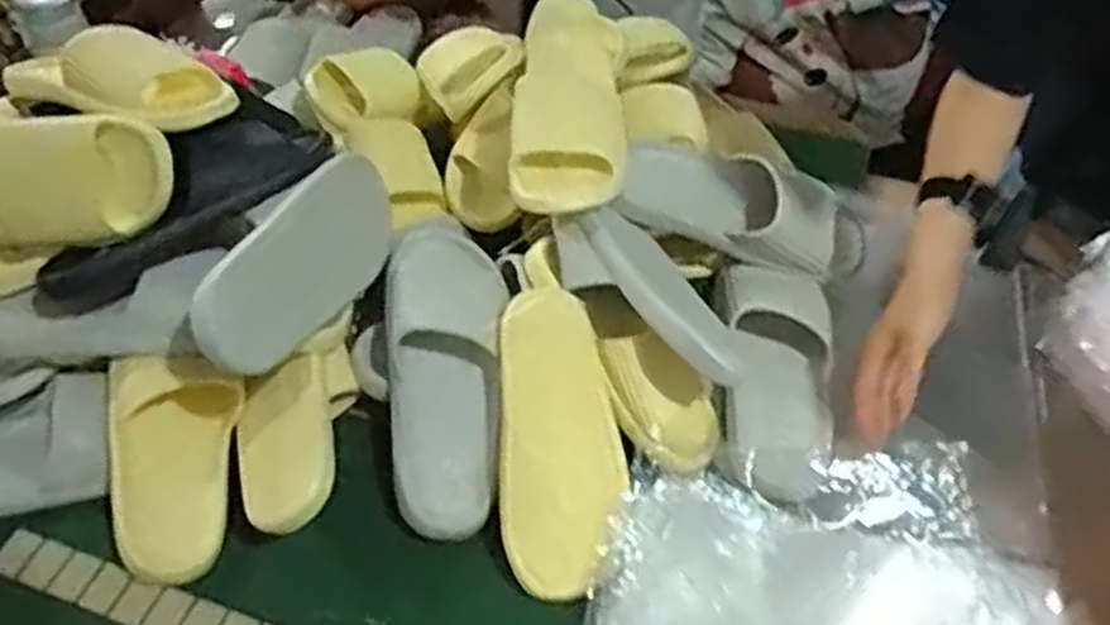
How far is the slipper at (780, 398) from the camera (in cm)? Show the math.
Opposite edges: (773, 268), (774, 500)
Real size parallel to the image plane ≈ 21.6 cm
Size in pixels = √((774 - 773)² + (500 - 268)²) = 232 px
Focal length ≈ 910 px
Depth = focal length · real size / size in pixels = 910 · 21.6 / 232 = 84.7 cm
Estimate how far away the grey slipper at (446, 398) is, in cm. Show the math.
Opposite edges: (446, 218), (446, 540)
Real size parallel to the image plane ≈ 28.7 cm
Size in pixels = 540 - 218 = 322 px
Depth = focal length · real size / size in pixels = 910 · 28.7 / 322 = 81.1 cm
